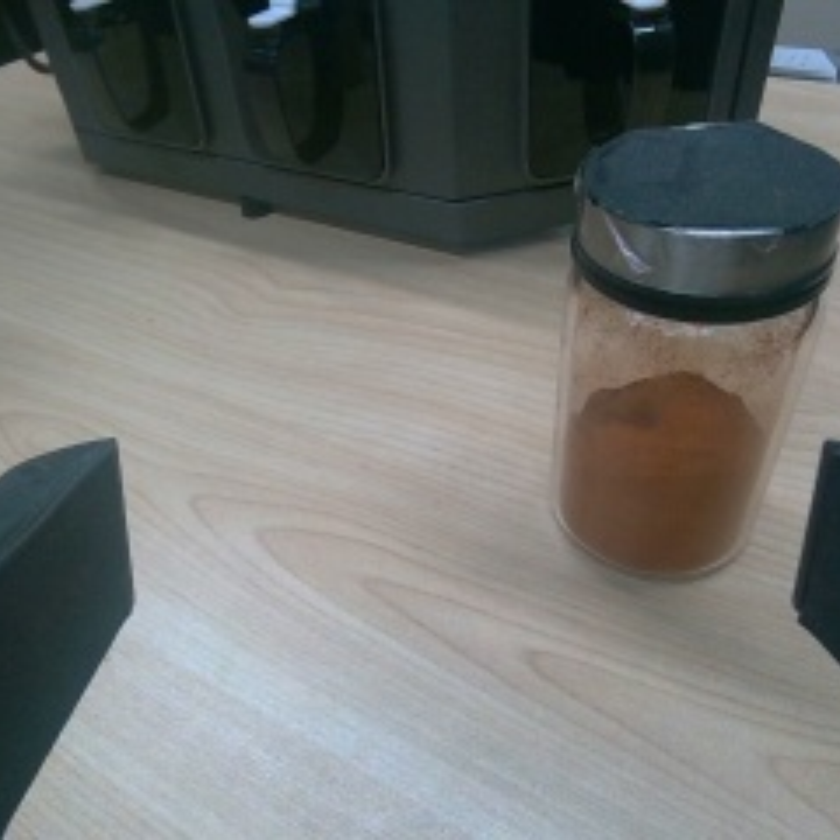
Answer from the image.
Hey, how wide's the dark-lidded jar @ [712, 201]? 5.8 cm
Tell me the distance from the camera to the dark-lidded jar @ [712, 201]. 16.6 cm
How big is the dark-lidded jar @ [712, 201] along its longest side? 12.3 cm
